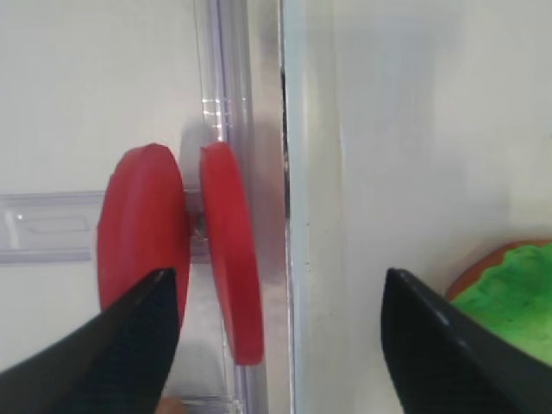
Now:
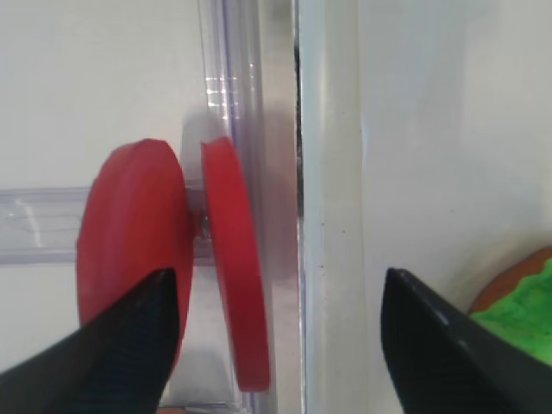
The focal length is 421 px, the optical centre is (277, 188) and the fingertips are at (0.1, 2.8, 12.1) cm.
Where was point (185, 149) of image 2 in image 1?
[183, 157]
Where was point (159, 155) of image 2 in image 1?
[163, 159]
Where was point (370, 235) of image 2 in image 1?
[351, 234]
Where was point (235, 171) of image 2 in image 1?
[232, 171]
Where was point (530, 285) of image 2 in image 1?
[491, 276]
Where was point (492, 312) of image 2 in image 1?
[457, 301]
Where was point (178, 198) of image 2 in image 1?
[177, 201]
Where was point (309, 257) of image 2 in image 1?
[295, 254]
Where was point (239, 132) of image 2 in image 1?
[232, 139]
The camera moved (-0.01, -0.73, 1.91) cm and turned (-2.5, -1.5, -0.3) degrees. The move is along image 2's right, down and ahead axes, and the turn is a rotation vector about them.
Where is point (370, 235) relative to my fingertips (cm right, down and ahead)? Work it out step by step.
In image 1: (351, 234)
Lens distortion: small
Corrected for the turn = (351, 234) rotated by (2.5, 1.5, 0.3) degrees = (362, 216)
Disparity in y = 216 − 235 = -19 px
Pixels from centre = 216 − 188 = 28 px
Depth = (focal length × move down − pixels from centre × move ahead) / disparity = (421 × (-0.73) − 28 × 1.91) / (-19) = (-307.33 − 53.48) / (-19) = -360.81 / (-19) = 19.0 cm
Right of the camera = (x − centre x) × depth / focal length = (370 − 277) × 19.0 / 421 = 4.2 cm
Down from the camera = (y − centre y) × depth / focal length = (235 − 188) × 19.0 / 421 = 2.1 cm
From the fingertips = (right, down, depth) − fingertips = (4.2, 2.1, 19.0) − (0.1, 2.8, 12.1) = (4.1, -0.7, 6.9) cm
If I closed now, would that point be between the fingertips? no
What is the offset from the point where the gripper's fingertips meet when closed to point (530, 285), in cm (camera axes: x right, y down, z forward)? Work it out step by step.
In image 1: (491, 276)
Lens distortion: small
Corrected for the turn = (491, 276) rotated by (2.5, 1.5, 0.3) degrees = (503, 259)
Disparity in x = 503 − 530 = -27 px
Pixels from centre = 503 − 277 = 226 px
Depth = (focal length × move right − pixels from centre × move ahead) / disparity = (421 × (-0.01) − 226 × 1.91) / (-27) = (-4.21 − 431.66) / (-27) = -435.87 / (-27) = 16.1 cm
Right of the camera = (x − centre x) × depth / focal length = (530 − 277) × 16.1 / 421 = 9.7 cm
Down from the camera = (y − centre y) × depth / focal length = (285 − 188) × 16.1 / 421 = 3.7 cm
From the fingertips = (right, down, depth) − fingertips = (9.7, 3.7, 16.1) − (0.1, 2.8, 12.1) = (9.6, 0.9, 4.0) cm
If I closed now, would that point be between the fingertips? no
